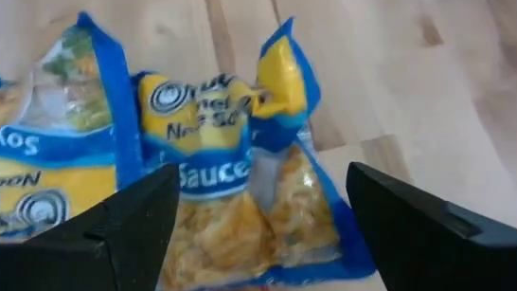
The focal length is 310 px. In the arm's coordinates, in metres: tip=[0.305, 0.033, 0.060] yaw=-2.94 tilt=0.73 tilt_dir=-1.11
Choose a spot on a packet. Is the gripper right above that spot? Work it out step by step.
Packet: at (223, 186)
Where the gripper would land: (274, 183)
Offset right in the picture ≈ -0.018 m
Offset up in the picture ≈ 0.000 m
Picture right, in the arm's axes = (cos(yaw), sin(yaw)) = (cos(-2.94), sin(-2.94)) = (-0.980, -0.200)
Picture up, in the arm's axes = (-sin(yaw), cos(yaw)) = (0.200, -0.980)
Move = offset right · picture right + offset up · picture up = -0.018 · (-0.980, -0.200) + 0.000 · (0.200, -0.980) = (0.018, 0.004) m
New position = tip + move = (0.305, 0.033) + (0.018, 0.004) = (0.323, 0.037) m
Length of the move = √(0.018² + 0.004²) = 0.018 m
Lined up (within 0.02 m)? 0.018 < 0.02, so yes
